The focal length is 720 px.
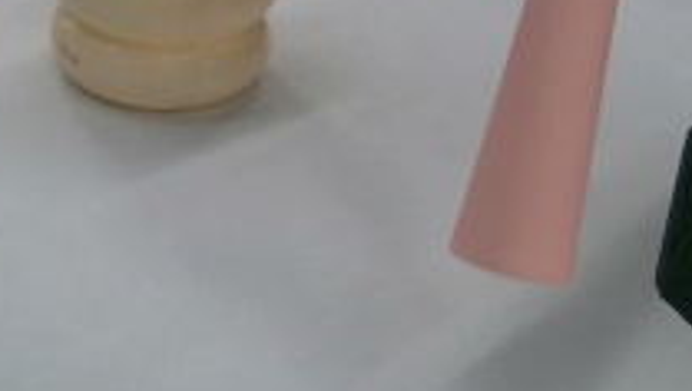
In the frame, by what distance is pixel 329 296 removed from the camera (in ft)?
0.821

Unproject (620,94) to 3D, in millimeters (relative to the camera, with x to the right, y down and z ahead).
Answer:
(143, -54, 405)

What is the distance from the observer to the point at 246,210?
0.276 m

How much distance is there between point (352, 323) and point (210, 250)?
0.184 feet

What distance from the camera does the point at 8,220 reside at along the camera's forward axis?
0.807ft

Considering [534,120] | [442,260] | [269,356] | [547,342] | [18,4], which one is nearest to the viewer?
[534,120]

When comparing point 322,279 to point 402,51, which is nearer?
point 322,279

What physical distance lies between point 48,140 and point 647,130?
0.285 metres

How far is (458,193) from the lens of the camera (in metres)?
0.310

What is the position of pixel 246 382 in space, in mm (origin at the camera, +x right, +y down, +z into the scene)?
(-30, 55, 215)

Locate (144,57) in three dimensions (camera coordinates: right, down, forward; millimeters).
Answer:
(-85, -58, 292)

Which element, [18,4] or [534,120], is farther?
[18,4]

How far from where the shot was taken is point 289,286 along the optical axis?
250 mm

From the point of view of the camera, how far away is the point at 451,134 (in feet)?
1.135

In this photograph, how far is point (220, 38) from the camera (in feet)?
0.976

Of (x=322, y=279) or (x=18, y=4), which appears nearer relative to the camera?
(x=322, y=279)

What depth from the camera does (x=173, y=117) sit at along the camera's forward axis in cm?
31.4

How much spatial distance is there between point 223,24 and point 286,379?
148mm

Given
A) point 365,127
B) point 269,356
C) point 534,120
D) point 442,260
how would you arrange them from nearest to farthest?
point 534,120 → point 269,356 → point 442,260 → point 365,127

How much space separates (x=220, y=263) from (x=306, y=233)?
3.7 centimetres

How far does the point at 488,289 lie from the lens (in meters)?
0.268

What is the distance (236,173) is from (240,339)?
85mm

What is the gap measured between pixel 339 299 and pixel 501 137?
84 mm
